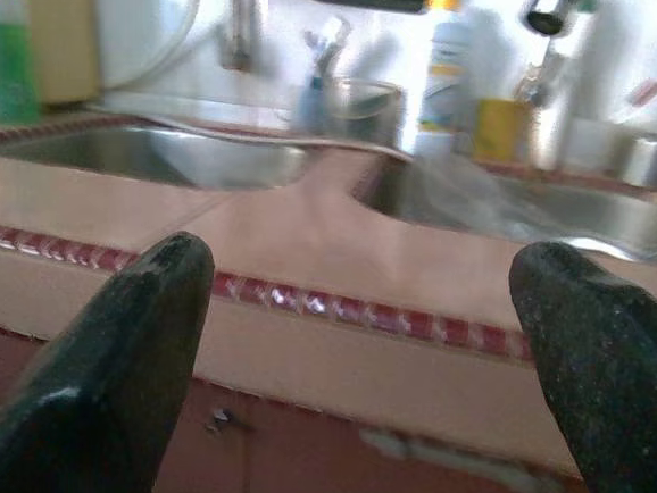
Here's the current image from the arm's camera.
Say the depth of the spot at (34,270). A rough figure will do.
Answer:
about 30 cm
Which is farther out, the spot at (147,386) or the spot at (326,302)?
Answer:
the spot at (326,302)
Seen from the camera, which is farther off, the spot at (272,69) or the spot at (28,101)?
Answer:
the spot at (272,69)
what is distance of the spot at (460,149) to the camera
A rough figure will do.
Answer:
about 74 cm
How much distance separates the camera from the spot at (236,55)? A rough figure will do.
Answer:
about 74 cm
If you measured straight from the spot at (272,69) to the spot at (236,55) with a ruler, what would you get? A rough figure will do.
Answer:
about 7 cm
Measure the straight-line distance from the spot at (460,149) to the spot at (326,302). A rough figure will do.
Answer:
about 56 cm
